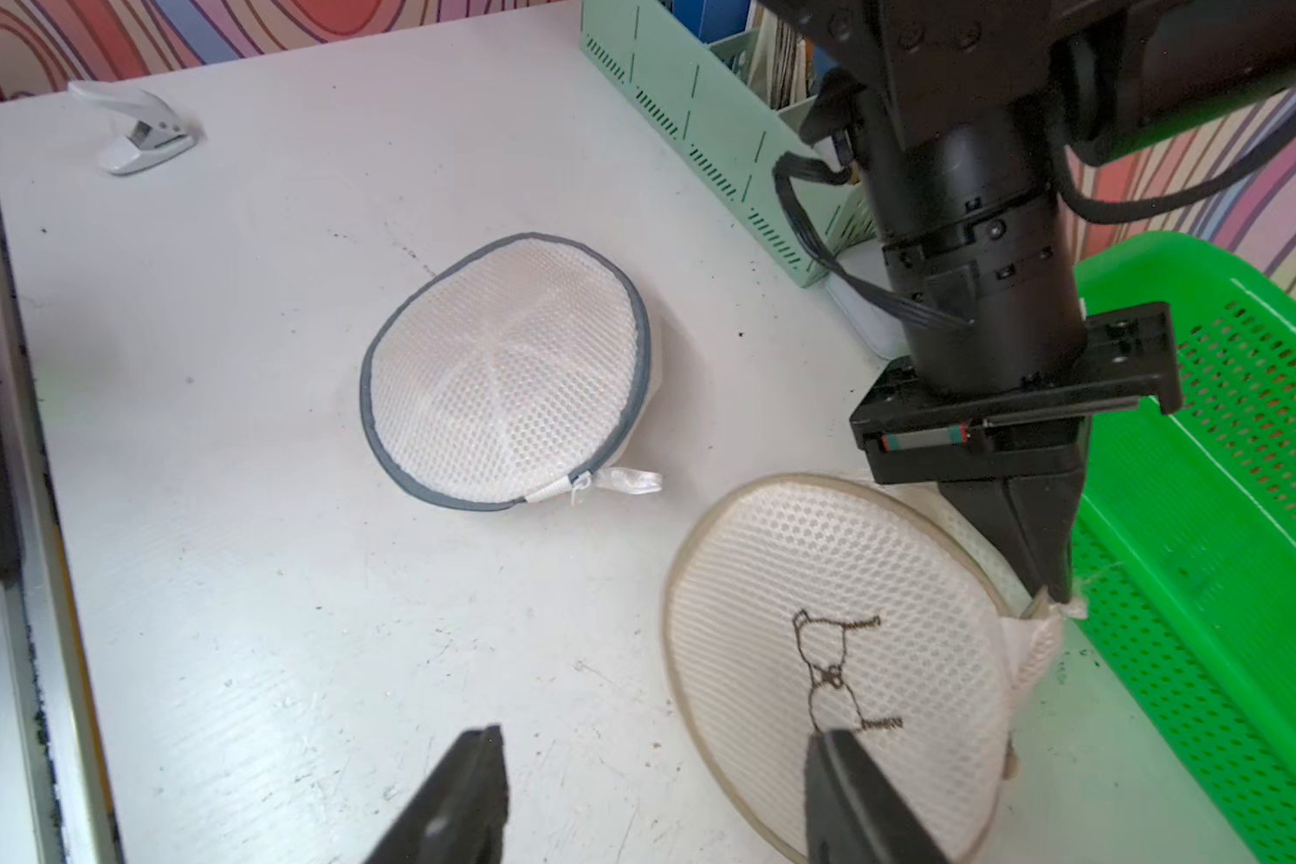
Width-wise, the grey bag comes in at 0.160 metres.
In this image, the depth of the grey bag is roughly 0.294 metres.
